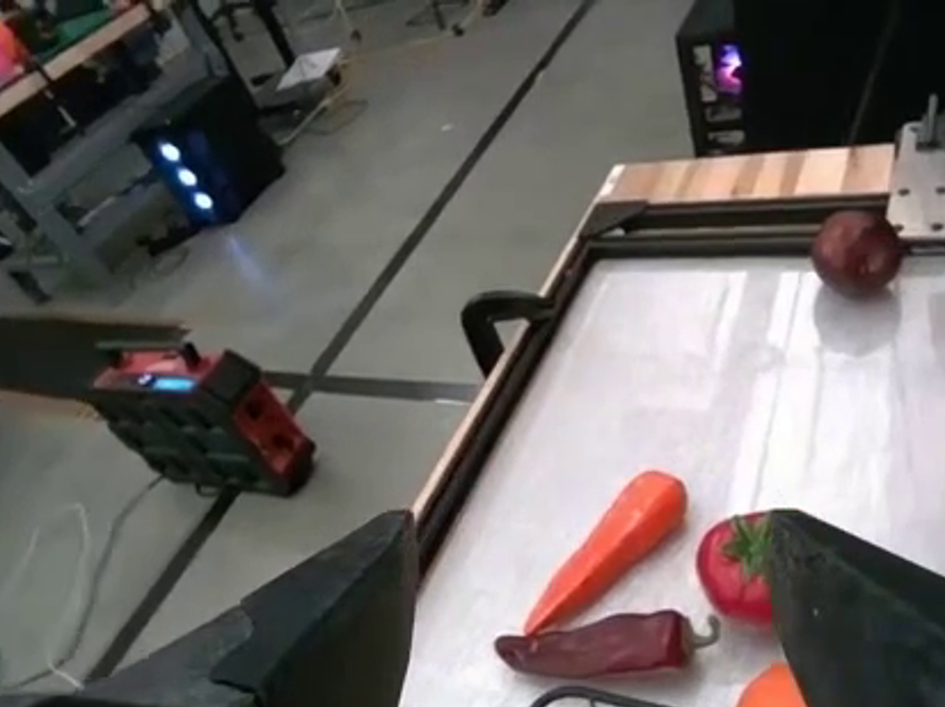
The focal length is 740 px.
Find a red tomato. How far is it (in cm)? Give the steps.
Location: (735, 541)
Edge pixels: (730, 517), (736, 619)
Size in pixels = sqrt((736 - 730)**2 + (619 - 517)**2) = 102 px
Real size ~ 5.9 cm
Distance = focal length * real size / size in pixels = 740 * 5.9 / 102 = 42.8 cm
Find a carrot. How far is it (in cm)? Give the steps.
Location: (644, 515)
Edge pixels: (526, 631), (676, 481)
Size in pixels = sqrt((676 - 526)**2 + (631 - 481)**2) = 212 px
Real size ~ 14.2 cm
Distance = focal length * real size / size in pixels = 740 * 14.2 / 212 = 49.6 cm
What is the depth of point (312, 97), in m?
3.84
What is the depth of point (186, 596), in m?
1.81
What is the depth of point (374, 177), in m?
3.14
